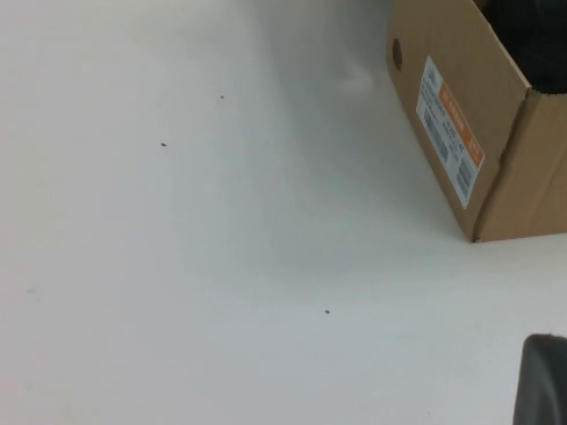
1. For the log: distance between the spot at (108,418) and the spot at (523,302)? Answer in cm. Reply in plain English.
In the real scene, the spot at (108,418) and the spot at (523,302) are separated by 25.9 centimetres, point to point.
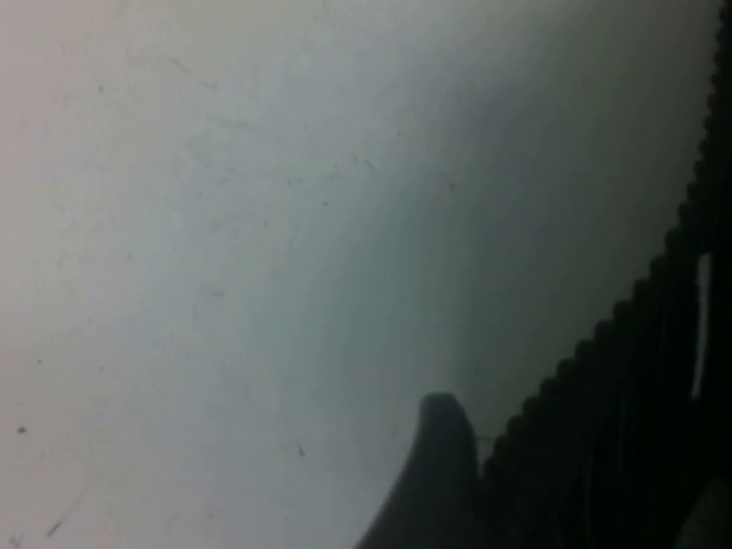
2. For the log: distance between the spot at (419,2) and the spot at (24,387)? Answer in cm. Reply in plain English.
In the real scene, the spot at (419,2) and the spot at (24,387) are separated by 13.8 centimetres, point to point.
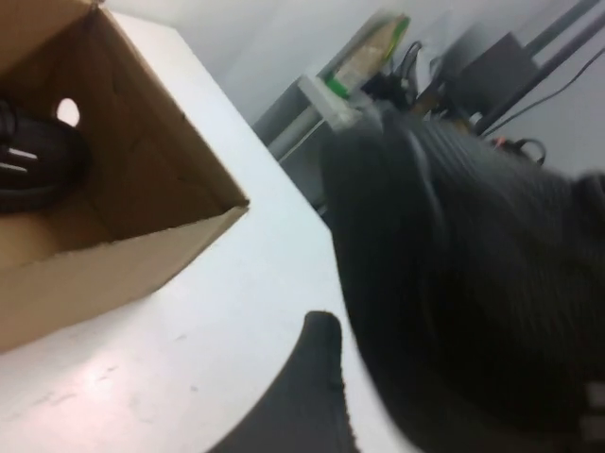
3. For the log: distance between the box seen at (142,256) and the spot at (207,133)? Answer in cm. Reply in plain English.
In the real scene, the box seen at (142,256) and the spot at (207,133) are separated by 42.7 centimetres, point to point.
